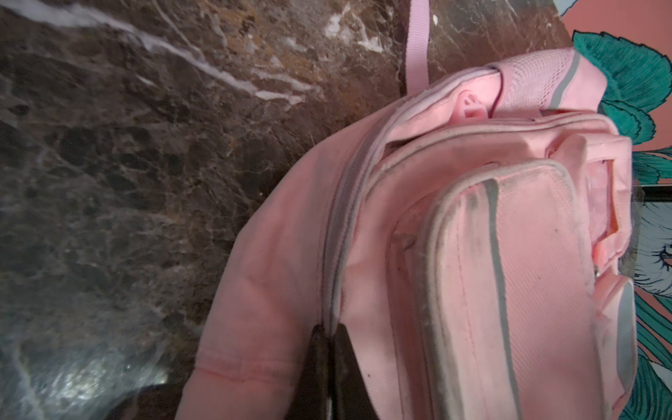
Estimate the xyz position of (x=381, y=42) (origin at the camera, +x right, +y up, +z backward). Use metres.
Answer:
(0.035, 0.101, -0.159)

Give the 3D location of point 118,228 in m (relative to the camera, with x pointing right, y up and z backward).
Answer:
(-0.085, -0.010, -0.095)

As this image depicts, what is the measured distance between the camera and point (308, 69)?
13.3cm

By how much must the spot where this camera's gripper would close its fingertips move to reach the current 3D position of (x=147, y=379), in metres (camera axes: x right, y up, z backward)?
(-0.077, -0.020, -0.007)

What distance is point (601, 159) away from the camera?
0.193 metres

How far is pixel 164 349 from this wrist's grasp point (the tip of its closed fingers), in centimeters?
7.3

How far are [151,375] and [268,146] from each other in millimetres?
109

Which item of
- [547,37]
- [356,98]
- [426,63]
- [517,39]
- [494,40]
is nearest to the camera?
[356,98]

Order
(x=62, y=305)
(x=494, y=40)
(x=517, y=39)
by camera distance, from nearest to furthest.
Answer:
(x=62, y=305) → (x=494, y=40) → (x=517, y=39)

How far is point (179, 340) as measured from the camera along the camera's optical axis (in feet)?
0.348

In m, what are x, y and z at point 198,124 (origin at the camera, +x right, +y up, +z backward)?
(-0.060, 0.033, -0.108)

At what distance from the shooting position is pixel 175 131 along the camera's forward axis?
0.104 meters

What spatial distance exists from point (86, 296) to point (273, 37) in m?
0.136

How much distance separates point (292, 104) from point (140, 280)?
0.343 feet

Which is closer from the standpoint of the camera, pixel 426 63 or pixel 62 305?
pixel 62 305

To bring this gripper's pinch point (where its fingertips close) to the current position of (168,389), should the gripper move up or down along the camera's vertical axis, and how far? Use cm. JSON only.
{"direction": "down", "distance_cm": 2.7}

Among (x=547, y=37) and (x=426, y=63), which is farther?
(x=547, y=37)

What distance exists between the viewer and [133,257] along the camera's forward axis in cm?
9.8

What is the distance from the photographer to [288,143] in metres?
0.129

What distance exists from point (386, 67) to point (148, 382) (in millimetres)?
206

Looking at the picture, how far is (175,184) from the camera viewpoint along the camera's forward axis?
0.104 meters

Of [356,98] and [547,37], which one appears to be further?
[547,37]

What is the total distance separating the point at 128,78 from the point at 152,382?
120 millimetres

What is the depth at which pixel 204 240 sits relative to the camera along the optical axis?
0.110 meters

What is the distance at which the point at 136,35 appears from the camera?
0.317ft

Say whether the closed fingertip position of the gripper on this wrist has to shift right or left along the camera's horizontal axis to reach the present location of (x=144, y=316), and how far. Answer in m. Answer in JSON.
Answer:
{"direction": "left", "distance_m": 0.078}

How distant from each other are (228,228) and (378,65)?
0.441ft
